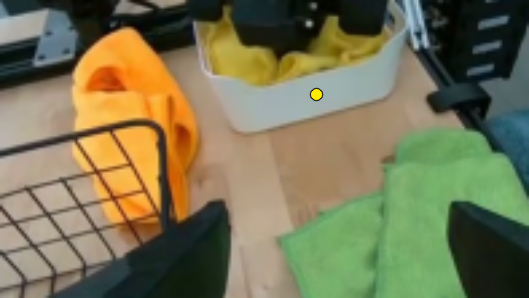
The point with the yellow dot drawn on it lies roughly 12.5 inches from the fingertips.
